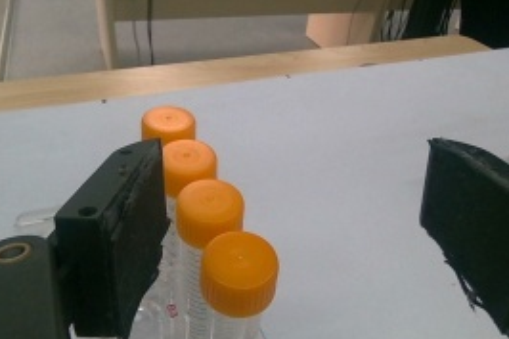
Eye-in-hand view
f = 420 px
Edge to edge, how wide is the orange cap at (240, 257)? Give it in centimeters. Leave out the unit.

1.9

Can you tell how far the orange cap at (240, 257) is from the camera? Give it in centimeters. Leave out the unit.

10.9

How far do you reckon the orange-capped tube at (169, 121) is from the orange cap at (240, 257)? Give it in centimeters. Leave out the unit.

6.8

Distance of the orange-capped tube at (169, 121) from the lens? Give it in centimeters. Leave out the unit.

15.6

